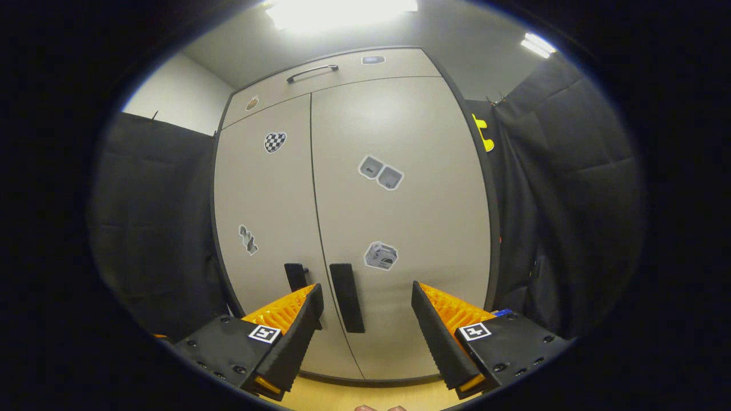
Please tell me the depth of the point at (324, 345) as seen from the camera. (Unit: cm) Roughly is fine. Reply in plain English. The point at (324, 345) sits 27 centimeters from the camera.
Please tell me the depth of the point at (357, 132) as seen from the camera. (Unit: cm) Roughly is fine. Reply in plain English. The point at (357, 132) sits 26 centimeters from the camera.
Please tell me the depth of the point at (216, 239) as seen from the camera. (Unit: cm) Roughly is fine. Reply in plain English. The point at (216, 239) sits 31 centimeters from the camera.
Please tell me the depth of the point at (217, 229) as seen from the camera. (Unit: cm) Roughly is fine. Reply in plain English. The point at (217, 229) sits 31 centimeters from the camera.
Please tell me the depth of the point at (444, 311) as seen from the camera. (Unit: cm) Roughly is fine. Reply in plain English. The point at (444, 311) sits 9 centimeters from the camera.
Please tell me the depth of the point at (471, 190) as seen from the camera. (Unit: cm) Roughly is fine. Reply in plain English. The point at (471, 190) sits 23 centimeters from the camera.
